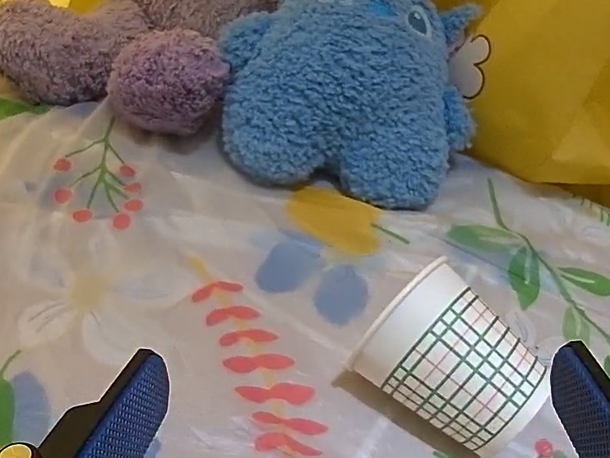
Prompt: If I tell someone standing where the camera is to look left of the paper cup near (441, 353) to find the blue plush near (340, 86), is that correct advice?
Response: yes

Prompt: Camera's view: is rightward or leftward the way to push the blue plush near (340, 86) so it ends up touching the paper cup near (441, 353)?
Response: rightward

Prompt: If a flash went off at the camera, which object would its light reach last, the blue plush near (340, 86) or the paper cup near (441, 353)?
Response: the blue plush

